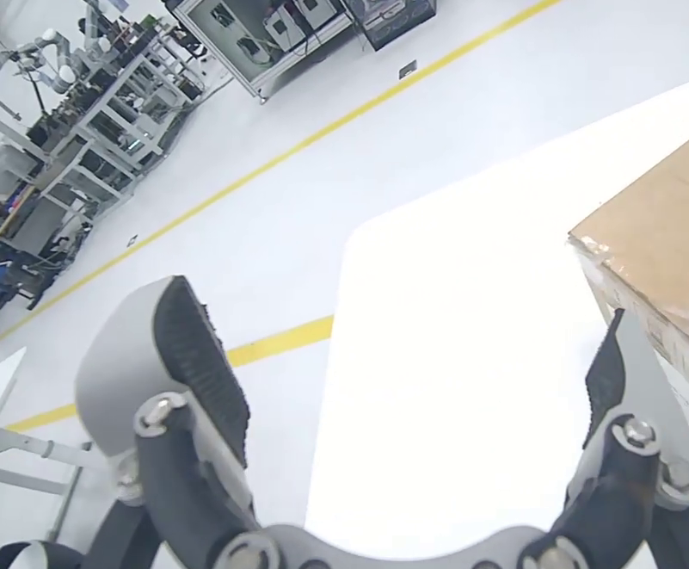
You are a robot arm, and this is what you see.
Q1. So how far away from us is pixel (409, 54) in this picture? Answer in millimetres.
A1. I'd estimate 2398 millimetres.

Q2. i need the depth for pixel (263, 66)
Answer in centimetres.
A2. That's 338.3 centimetres.

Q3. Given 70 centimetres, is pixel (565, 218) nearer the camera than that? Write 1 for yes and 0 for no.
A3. 1

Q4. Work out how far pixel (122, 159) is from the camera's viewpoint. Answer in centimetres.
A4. I'd estimate 459.3 centimetres.

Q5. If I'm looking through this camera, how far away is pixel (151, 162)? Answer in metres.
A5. Around 4.798 metres.

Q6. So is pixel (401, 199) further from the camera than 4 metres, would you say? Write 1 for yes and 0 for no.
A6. 0

